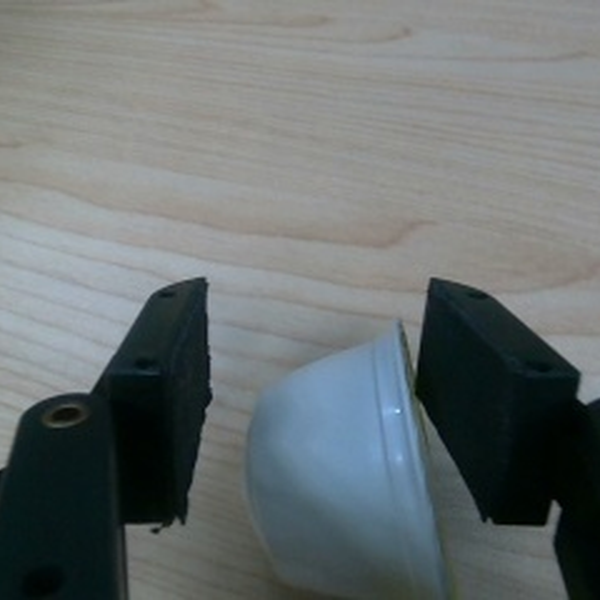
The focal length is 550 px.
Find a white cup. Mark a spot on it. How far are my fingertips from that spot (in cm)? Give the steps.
Where the fingertips would meet: at (304, 331), depth ≈ 11.2 cm
White cup: at (338, 471), depth ≈ 7.9 cm
Forward = object depth - fingertip depth = 7.9 - 11.2 = -3.3 cm
Right of the fingertips ≈ 0.2 cm
Down from the fingertips ≈ 1.8 cm
Distance = √(forward² + right² + down²) = √((-3.3)² + 0.2² + 1.8²) = 3.8 cm
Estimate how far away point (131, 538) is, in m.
0.12
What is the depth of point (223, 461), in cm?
12.6
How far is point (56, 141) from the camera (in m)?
0.18
